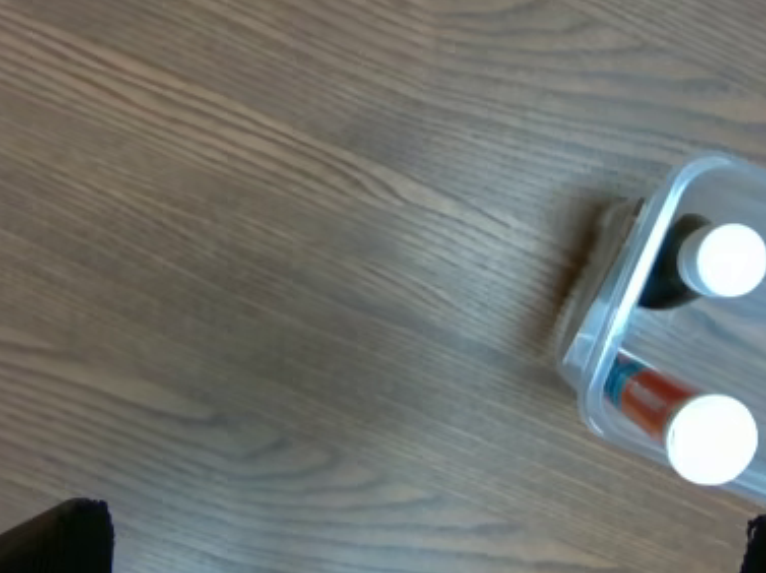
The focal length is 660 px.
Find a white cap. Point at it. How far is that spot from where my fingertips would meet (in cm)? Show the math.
Where the fingertips would meet: at (418, 538), depth ~ 9.5 cm
White cap: at (714, 425), depth ~ 24.1 cm
Forward = object depth - fingertip depth = 24.1 - 9.5 = 14.6 cm
Right of the fingertips ~ 10.7 cm
Down from the fingertips ~ 1.1 cm
Straight-line distance = sqrt(forward**2 + right**2 + down**2) = sqrt(14.6**2 + 10.7**2 + 1.1**2) = 18.1 cm
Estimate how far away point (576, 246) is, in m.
0.376
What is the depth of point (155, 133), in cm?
35.6
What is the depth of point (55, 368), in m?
0.361
